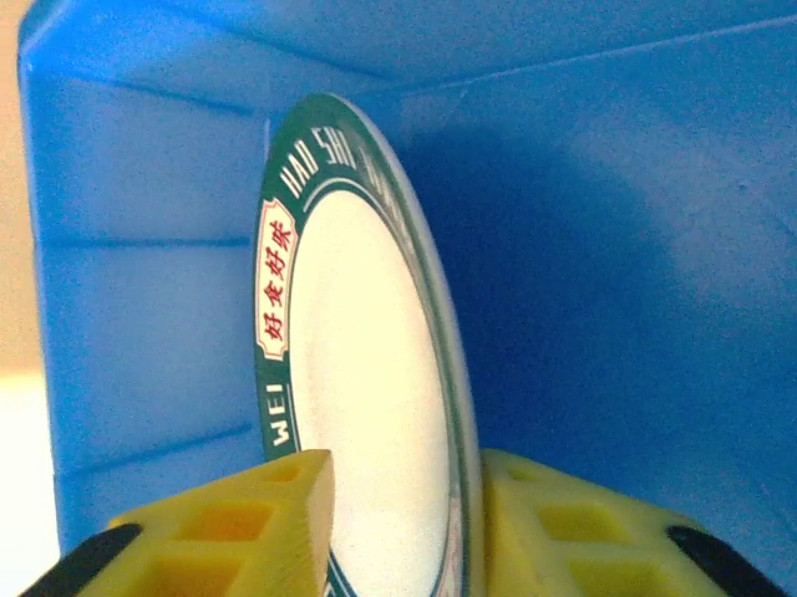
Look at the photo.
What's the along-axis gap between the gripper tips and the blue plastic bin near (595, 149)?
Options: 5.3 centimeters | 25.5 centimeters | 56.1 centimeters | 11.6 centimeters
5.3 centimeters
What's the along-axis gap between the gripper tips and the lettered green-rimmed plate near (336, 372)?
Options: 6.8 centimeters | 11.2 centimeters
6.8 centimeters
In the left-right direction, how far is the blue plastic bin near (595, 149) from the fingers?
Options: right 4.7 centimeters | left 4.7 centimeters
right 4.7 centimeters
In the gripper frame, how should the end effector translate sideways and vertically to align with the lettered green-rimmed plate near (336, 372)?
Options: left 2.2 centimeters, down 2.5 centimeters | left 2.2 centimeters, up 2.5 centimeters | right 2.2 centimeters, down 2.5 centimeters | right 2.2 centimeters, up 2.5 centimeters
left 2.2 centimeters, down 2.5 centimeters
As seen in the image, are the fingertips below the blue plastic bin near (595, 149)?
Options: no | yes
yes
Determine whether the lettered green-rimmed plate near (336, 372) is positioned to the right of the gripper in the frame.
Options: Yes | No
No
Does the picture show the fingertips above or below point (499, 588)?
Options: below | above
above
